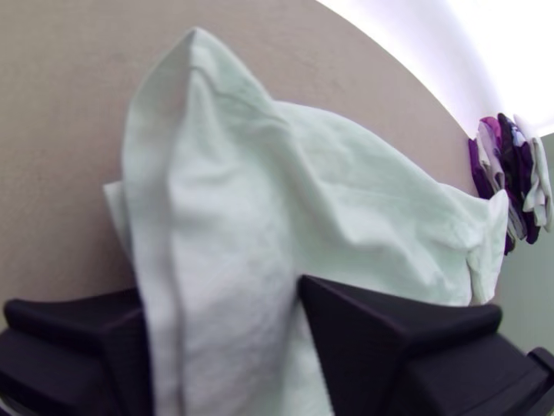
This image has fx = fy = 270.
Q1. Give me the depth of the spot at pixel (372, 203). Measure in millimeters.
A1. The depth is 155 mm.

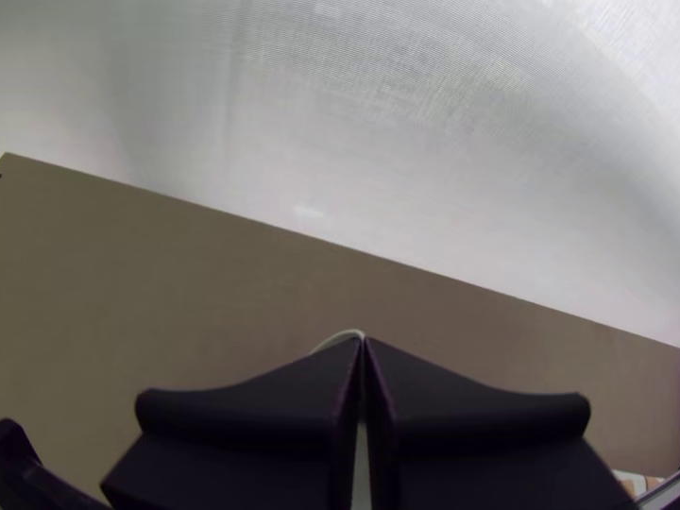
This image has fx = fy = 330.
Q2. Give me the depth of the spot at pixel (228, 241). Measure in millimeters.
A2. The depth is 184 mm.

